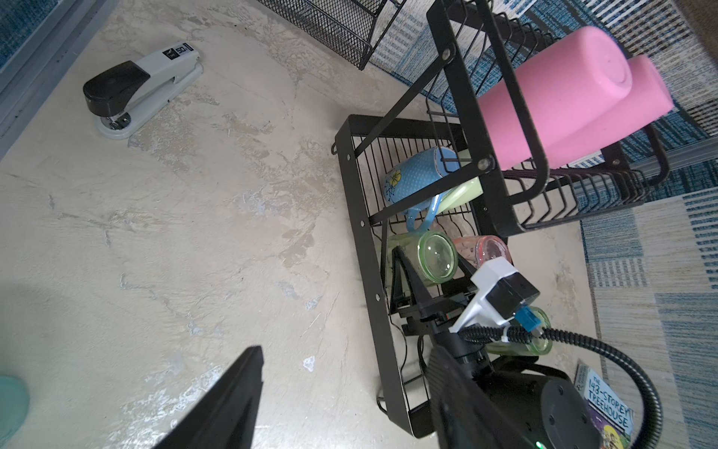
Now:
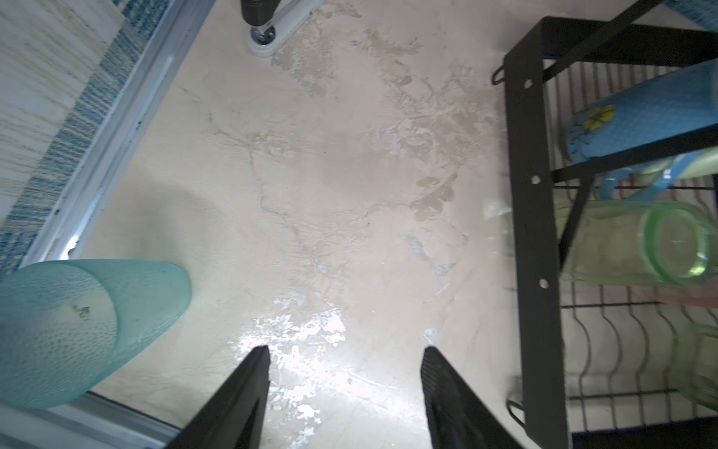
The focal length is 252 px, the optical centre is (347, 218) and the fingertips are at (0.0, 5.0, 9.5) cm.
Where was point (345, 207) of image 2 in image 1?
[218, 267]
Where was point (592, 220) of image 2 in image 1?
[394, 249]
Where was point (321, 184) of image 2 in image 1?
[191, 251]
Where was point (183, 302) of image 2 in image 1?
[16, 418]
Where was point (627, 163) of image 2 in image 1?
[405, 207]
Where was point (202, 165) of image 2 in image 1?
[42, 253]
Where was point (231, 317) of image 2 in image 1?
[89, 414]
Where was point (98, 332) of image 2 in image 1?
out of view
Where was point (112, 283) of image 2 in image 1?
out of view
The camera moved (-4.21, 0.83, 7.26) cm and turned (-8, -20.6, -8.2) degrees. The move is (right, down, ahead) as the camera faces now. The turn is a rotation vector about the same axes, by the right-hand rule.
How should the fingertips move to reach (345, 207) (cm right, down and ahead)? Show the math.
In image 1: (218, 267)
Lens distortion: small
With the camera's turn undone = (218, 267) rotated by (8, 20.6, 8.2) degrees = (316, 217)
Disparity in x = 316 - 345 = -29 px
Pixels from centre = 316 - 347 = -31 px
Depth = (focal length * move right - pixels from centre * move ahead) / disparity = (252 * (-4.21) - (-31) * 7.26) / (-29) = (-1060.92 - (-225.06)) / (-29) = -835.86 / (-29) = 28.8 cm
Right of the camera = (x - centre x) * depth / focal length = (345 - 347) * 28.8 / 252 = -0.2 cm
Down from the camera = (y - centre y) * depth / focal length = (207 - 218) * 28.8 / 252 = -1.3 cm
Offset = (right, down, depth) - fingertips = (-0.2, -1.3, 28.8) - (0.0, 5.0, 9.5) = (-0.2, -6.3, 19.3) cm
Between the fingers? no
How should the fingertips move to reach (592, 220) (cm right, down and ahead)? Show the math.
In image 1: (394, 249)
Lens distortion: small
With the camera's turn undone = (394, 249) rotated by (8, 20.6, 8.2) degrees = (495, 230)
Disparity in x = 495 - 592 = -97 px
Pixels from centre = 495 - 347 = 148 px
Depth = (focal length * move right - pixels from centre * move ahead) / disparity = (252 * (-4.21) - 148 * 7.26) / (-97) = (-1060.92 - 1074.48) / (-97) = -2135.4 / (-97) = 22.0 cm
Right of the camera: about 21.6 cm
Down from the camera: about 0.2 cm
Offset = (right, down, depth) - fingertips = (21.6, 0.2, 22.0) - (0.0, 5.0, 9.5) = (21.6, -4.8, 12.5) cm
Between the fingers? no
